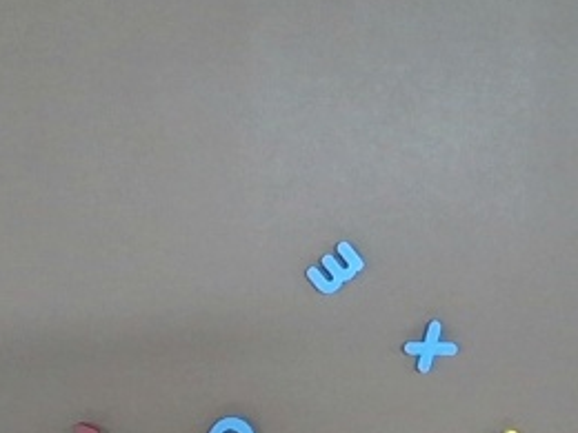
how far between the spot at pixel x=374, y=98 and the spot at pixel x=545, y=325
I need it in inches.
Around 7.9 in, point to point.
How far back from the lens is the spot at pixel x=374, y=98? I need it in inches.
It's 23.7 in away.
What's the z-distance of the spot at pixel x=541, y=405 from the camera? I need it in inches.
About 23.9 in from the camera.
